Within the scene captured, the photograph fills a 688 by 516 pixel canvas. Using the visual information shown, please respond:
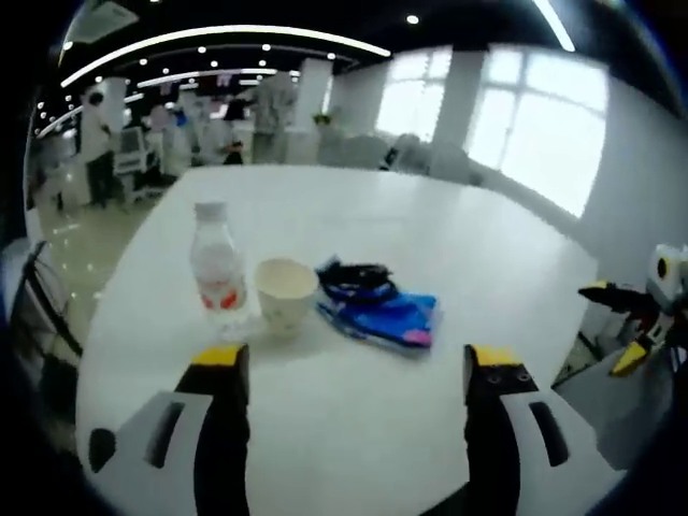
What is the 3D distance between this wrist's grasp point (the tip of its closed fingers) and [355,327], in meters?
0.078

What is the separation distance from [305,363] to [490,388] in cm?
14.7

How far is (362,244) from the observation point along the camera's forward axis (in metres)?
0.274

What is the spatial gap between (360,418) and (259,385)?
0.276 ft

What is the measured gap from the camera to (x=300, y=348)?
178mm

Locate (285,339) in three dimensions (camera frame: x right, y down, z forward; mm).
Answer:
(-58, 74, 182)

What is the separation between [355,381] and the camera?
16.7cm

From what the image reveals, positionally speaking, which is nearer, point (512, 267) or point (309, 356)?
point (309, 356)

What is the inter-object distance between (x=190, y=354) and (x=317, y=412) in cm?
12.0

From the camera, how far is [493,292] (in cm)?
25.4

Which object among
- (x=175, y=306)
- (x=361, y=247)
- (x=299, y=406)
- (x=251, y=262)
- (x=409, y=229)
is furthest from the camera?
(x=409, y=229)

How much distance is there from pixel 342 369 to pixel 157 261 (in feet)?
0.796

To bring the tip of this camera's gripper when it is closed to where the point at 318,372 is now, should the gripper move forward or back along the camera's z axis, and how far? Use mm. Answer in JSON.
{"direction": "forward", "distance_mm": 43}

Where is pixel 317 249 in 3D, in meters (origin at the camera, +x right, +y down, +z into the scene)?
(-0.040, -0.004, 0.257)

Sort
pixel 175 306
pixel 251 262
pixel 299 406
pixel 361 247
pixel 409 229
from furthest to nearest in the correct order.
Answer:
1. pixel 409 229
2. pixel 361 247
3. pixel 251 262
4. pixel 175 306
5. pixel 299 406

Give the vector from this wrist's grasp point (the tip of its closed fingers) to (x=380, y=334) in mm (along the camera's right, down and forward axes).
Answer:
(27, 23, 73)

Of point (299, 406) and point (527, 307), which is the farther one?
point (527, 307)

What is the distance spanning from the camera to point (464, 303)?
236 mm

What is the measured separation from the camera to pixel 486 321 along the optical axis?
222 millimetres

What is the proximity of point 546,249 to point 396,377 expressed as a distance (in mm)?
426

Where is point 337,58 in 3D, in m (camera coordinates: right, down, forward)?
(-0.203, -2.478, 2.120)

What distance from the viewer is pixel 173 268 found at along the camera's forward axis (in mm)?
200

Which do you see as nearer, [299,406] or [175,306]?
[299,406]

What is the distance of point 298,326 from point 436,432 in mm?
156

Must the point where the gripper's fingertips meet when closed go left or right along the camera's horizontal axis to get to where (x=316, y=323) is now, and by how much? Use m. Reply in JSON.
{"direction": "left", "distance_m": 0.030}

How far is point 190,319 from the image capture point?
0.558 feet

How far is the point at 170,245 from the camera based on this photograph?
219 mm
